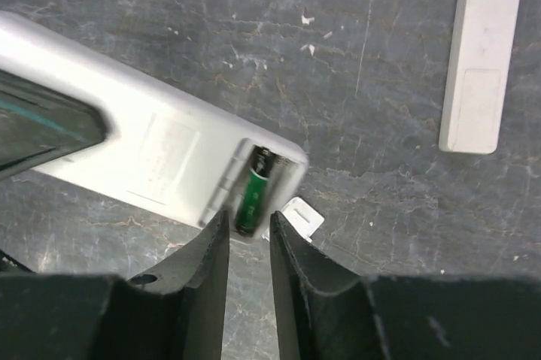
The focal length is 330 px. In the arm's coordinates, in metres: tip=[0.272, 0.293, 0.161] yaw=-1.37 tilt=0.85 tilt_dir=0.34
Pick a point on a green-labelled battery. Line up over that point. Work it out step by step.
Green-labelled battery: at (248, 213)
Where the gripper would land: (249, 217)
Gap right in the image ≈ 0.000 m
Gap up in the image ≈ 0.002 m
Image right, in the arm's axes = (cos(yaw), sin(yaw)) = (cos(-1.37), sin(-1.37)) = (0.199, -0.980)
Image up, in the arm's axes = (-sin(yaw), cos(yaw)) = (0.980, 0.199)
Move = gap right × image right + gap up × image up = 0.000 × (0.199, -0.980) + 0.002 × (0.980, 0.199) = (0.002, 0.000) m
Target = tip + move = (0.272, 0.293) + (0.002, 0.000) = (0.274, 0.293) m
Distance to move = √(0.002² + 0.000²) = 0.002 m
Lined up to begin with (within 0.02 m)? 0.002 < 0.02, so yes
